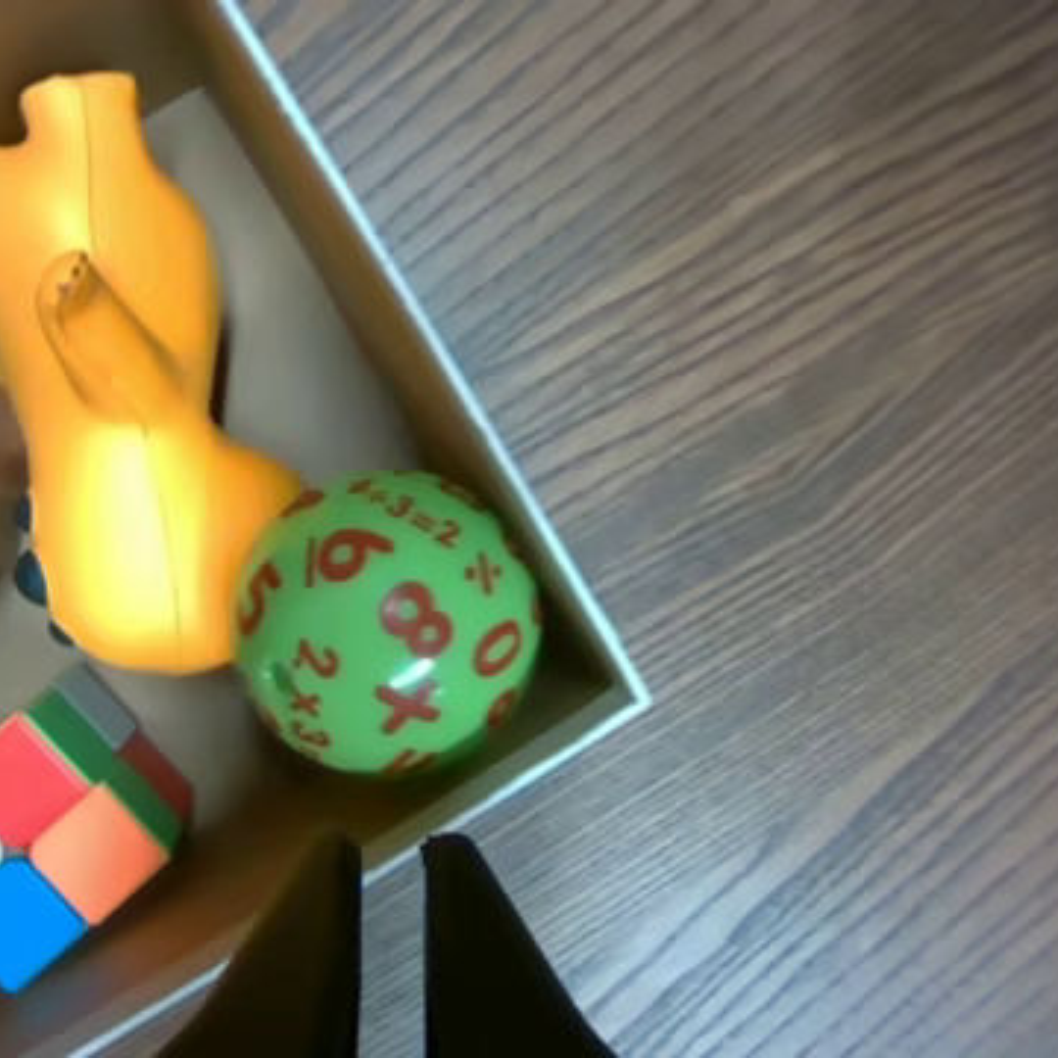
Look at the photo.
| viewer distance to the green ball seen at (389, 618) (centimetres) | 17.5 |
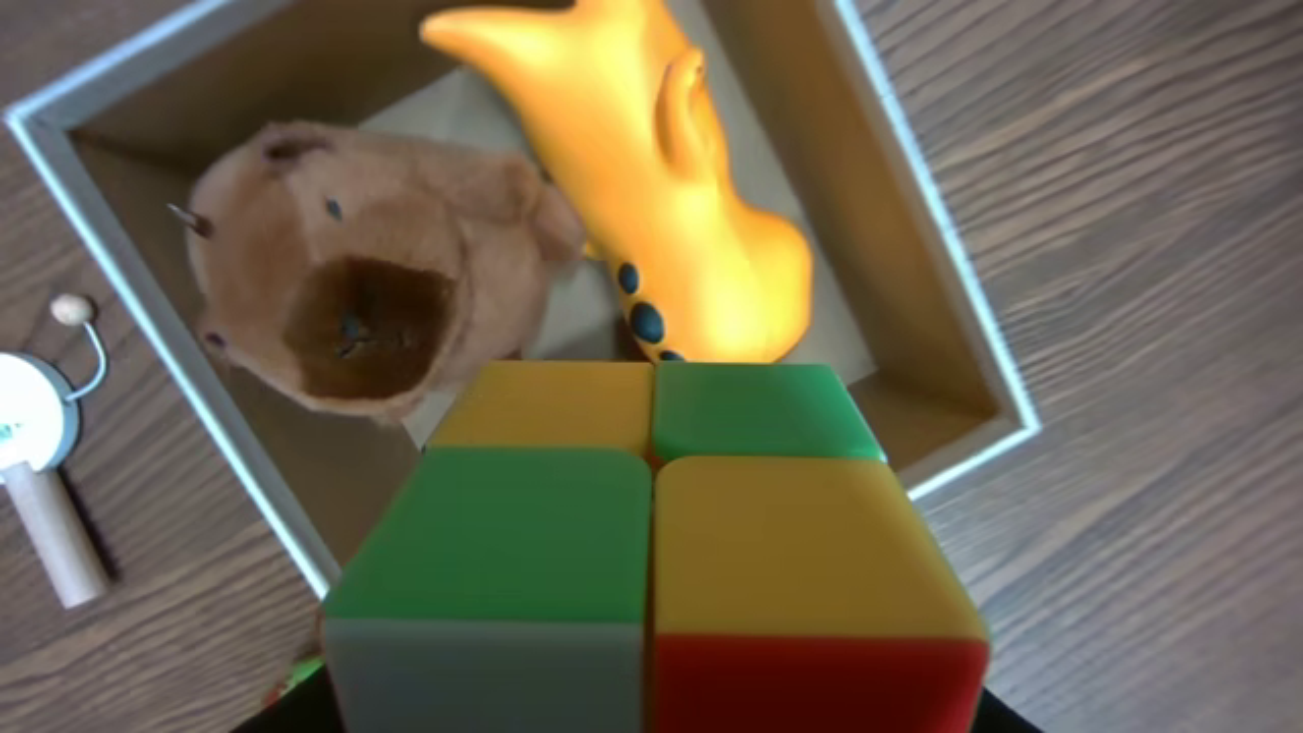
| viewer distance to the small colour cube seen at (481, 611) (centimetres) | 4.9 |
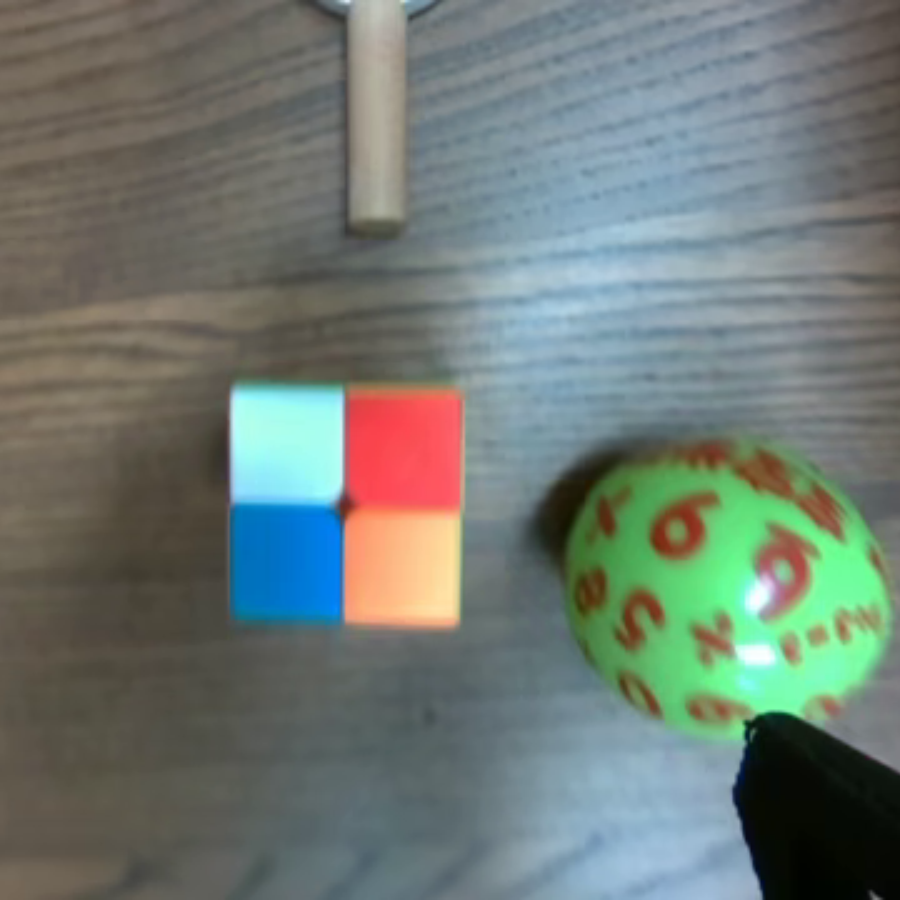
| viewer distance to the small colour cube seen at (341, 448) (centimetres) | 16.9 |
